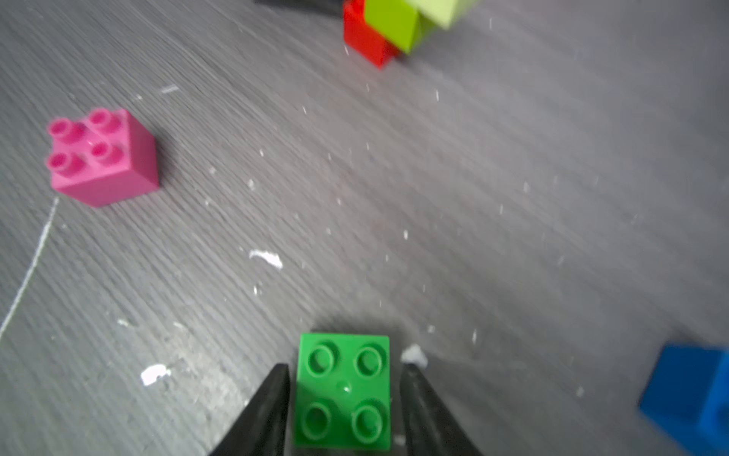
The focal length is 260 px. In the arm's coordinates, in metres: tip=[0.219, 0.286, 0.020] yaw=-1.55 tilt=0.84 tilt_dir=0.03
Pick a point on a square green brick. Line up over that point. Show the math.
Square green brick: pixel (343, 371)
Going straight down, the gripper lands at: (355, 375)
Offset right in the picture ≈ -0.005 m
Offset up in the picture ≈ 0.002 m
Picture right, in the arm's axes = (cos(yaw), sin(yaw)) = (cos(-1.55), sin(-1.55)) = (0.021, -1.000)
Picture up, in the arm's axes = (-sin(yaw), cos(yaw)) = (1.000, 0.021)
Move = offset right × picture right + offset up × picture up = -0.005 × (0.021, -1.000) + 0.002 × (1.000, 0.021) = (0.002, 0.005) m
Target = tip + move = (0.219, 0.286) + (0.002, 0.005) = (0.221, 0.291) m
Distance to move = √(0.002² + 0.005²) = 0.005 m
Lined up before moving (within 0.02 m)? 0.005 < 0.02, so yes
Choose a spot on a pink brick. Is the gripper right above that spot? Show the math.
Pink brick: pixel (102, 159)
Going straight down, the gripper lands at: (355, 375)
Offset right in the picture ≈ -0.105 m
Offset up in the picture ≈ 0.074 m
Picture right, in the arm's axes = (cos(yaw), sin(yaw)) = (cos(-1.55), sin(-1.55)) = (0.021, -1.000)
Picture up, in the arm's axes = (-sin(yaw), cos(yaw)) = (1.000, 0.021)
Move = offset right × picture right + offset up × picture up = -0.105 × (0.021, -1.000) + 0.074 × (1.000, 0.021) = (0.072, 0.107) m
Target = tip + move = (0.219, 0.286) + (0.072, 0.107) = (0.291, 0.393) m
Distance to move = √(0.072² + 0.107²) = 0.129 m
Lined up (within 0.02 m)? 0.129 ≥ 0.02, so no
